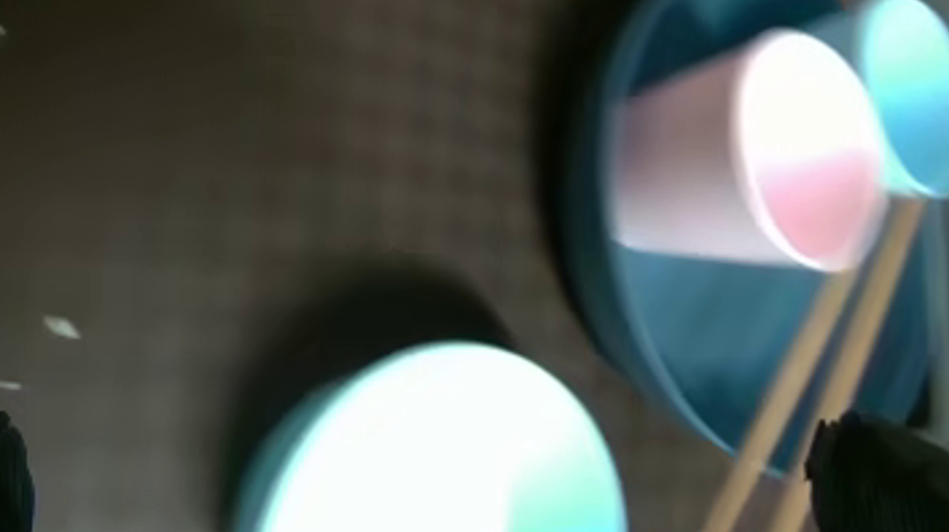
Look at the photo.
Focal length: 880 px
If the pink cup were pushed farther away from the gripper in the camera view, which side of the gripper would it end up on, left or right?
Right
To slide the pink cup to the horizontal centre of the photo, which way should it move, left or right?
Left
